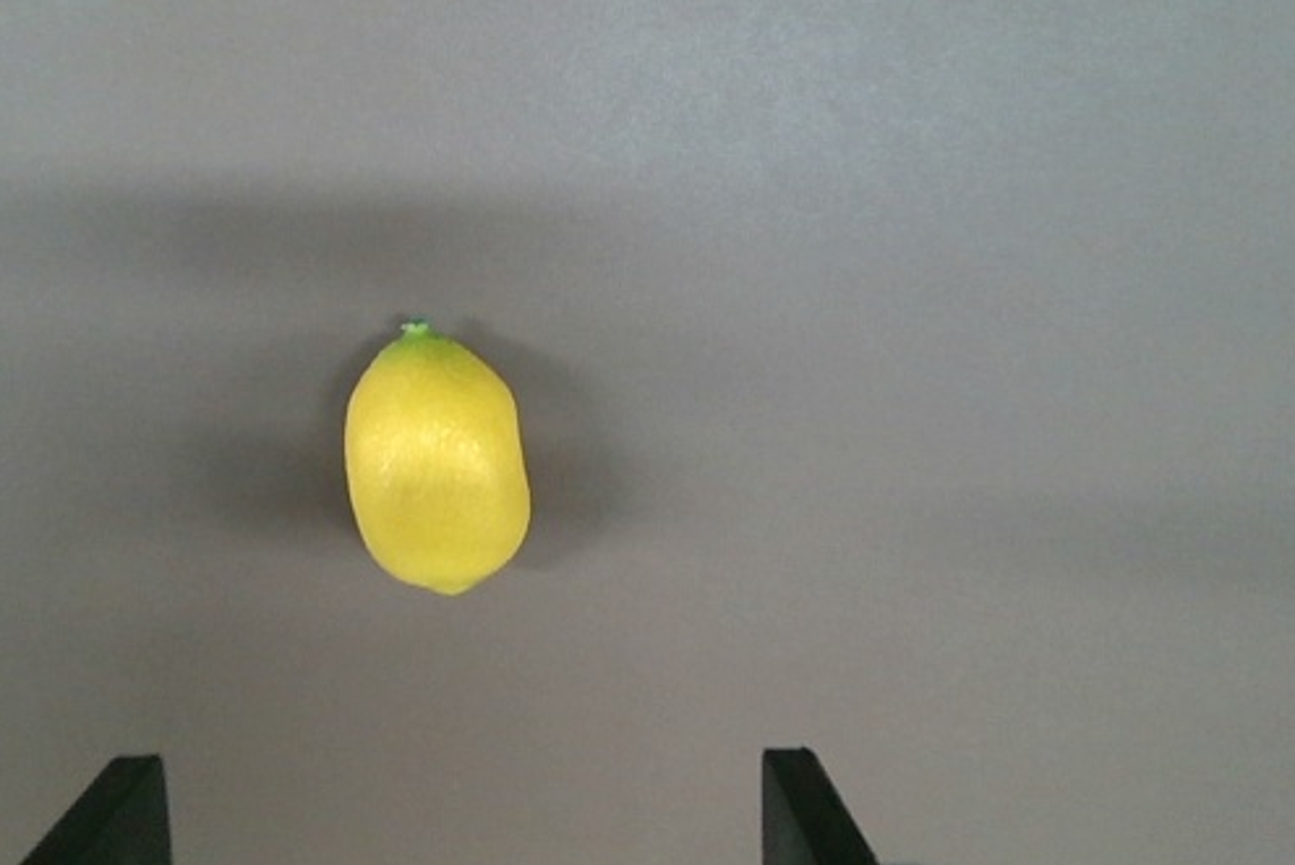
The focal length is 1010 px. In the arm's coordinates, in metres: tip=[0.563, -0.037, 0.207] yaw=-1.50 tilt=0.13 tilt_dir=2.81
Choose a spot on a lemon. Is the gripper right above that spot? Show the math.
Lemon: at (432, 442)
Spot straight below the gripper: (523, 446)
Offset right in the picture ≈ -0.028 m
Offset up in the picture ≈ 0.007 m
Picture right, in the arm's axes = (cos(yaw), sin(yaw)) = (cos(-1.50), sin(-1.50)) = (0.071, -0.997)
Picture up, in the arm's axes = (-sin(yaw), cos(yaw)) = (0.997, 0.071)
Move = offset right × picture right + offset up × picture up = -0.028 × (0.071, -0.997) + 0.007 × (0.997, 0.071) = (0.005, 0.028) m
New position = tip + move = (0.563, -0.037) + (0.005, 0.028) = (0.568, -0.009) m
Distance to move = √(0.005² + 0.028²) = 0.028 m
Lined up (within 0.02 m)? 0.028 ≥ 0.02, so no
